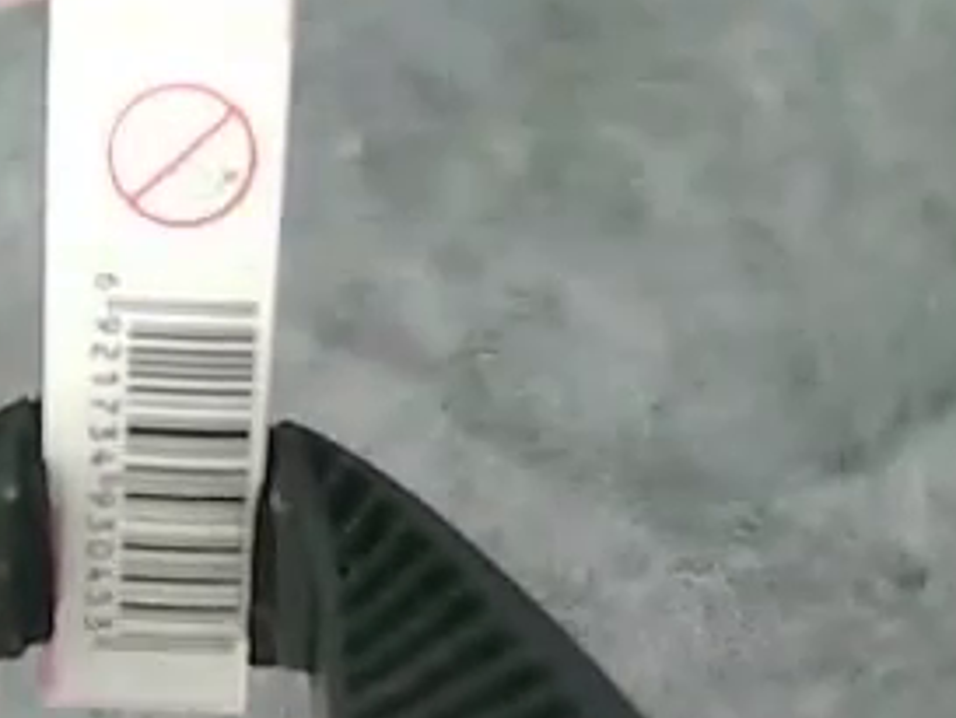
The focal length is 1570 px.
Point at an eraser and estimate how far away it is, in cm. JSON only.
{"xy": [162, 257], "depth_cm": 11.9}
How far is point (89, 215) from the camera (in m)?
0.118
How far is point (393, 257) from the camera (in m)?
0.213
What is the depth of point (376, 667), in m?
0.102
